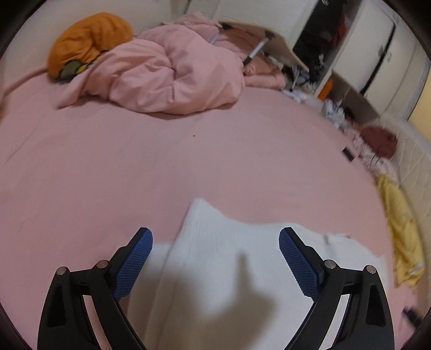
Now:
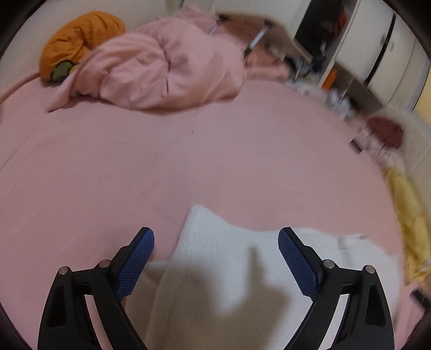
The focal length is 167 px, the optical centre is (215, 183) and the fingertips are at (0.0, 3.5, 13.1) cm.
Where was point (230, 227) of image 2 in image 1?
[227, 219]
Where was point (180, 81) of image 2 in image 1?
[184, 89]
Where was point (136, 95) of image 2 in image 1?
[144, 100]
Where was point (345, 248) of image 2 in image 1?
[329, 246]
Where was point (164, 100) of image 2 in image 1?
[169, 106]
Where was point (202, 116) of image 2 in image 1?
[203, 121]
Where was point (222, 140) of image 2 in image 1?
[221, 142]
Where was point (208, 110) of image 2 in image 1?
[209, 116]
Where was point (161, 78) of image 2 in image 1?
[167, 86]
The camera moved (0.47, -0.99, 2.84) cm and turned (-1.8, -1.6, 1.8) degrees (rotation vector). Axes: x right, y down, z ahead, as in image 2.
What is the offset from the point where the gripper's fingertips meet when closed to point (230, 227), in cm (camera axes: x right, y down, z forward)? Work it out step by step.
In image 1: (227, 219)
Lens distortion: too large to triangulate
Estimated depth ≈ 16.5 cm
Right of the camera ≈ 1.5 cm
Down from the camera ≈ 4.5 cm
Offset = (right, down, depth) - fingertips = (1.5, 4.5, 16.5) - (0.0, 3.5, 13.1) = (1.5, 1.0, 3.4) cm
If I closed now, would that point be between the fingertips? no
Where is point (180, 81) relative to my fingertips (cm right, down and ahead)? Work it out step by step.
In image 1: (184, 89)
Lens distortion: too large to triangulate
Estimated depth ≈ 24.1 cm
Right of the camera ≈ -6.0 cm
Down from the camera ≈ -17.5 cm
Offset = (right, down, depth) - fingertips = (-6.0, -17.5, 24.1) - (0.0, 3.5, 13.1) = (-6.0, -21.0, 11.0) cm
If I closed now, would that point be between the fingertips? no
